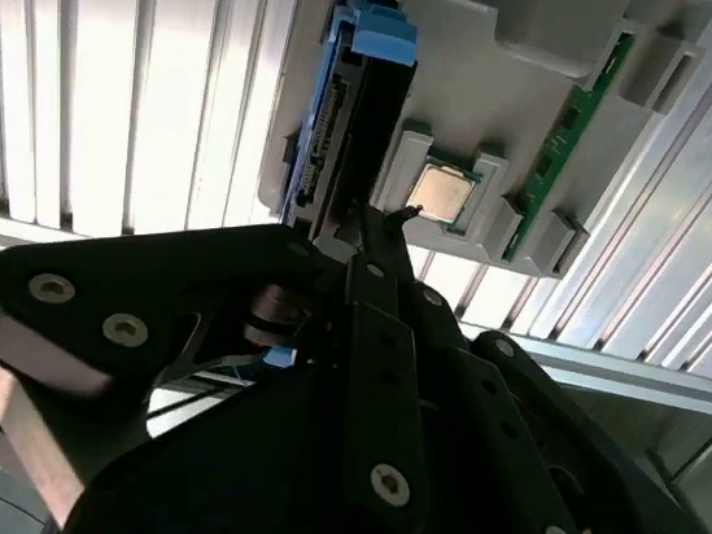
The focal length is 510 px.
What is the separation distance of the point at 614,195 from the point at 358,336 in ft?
0.977

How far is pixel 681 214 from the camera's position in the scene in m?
0.345

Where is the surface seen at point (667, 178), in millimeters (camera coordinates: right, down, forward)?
(195, -56, 330)

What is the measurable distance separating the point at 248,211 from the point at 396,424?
0.889 ft

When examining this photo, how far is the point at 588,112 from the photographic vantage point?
27.3cm

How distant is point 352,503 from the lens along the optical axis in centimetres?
6.2

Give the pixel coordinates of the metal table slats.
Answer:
[101,95]

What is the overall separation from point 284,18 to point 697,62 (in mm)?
211

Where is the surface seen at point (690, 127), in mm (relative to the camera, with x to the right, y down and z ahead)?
(199, -83, 314)

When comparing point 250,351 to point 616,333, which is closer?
point 250,351

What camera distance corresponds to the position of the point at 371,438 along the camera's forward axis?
72 mm

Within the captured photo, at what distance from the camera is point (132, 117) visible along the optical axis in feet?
0.965

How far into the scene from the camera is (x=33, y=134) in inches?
11.64

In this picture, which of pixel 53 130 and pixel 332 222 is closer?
pixel 332 222

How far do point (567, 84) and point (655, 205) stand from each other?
0.362 ft

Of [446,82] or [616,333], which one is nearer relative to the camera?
[446,82]

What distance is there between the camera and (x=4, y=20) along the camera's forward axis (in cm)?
26.2

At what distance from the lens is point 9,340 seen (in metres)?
0.070
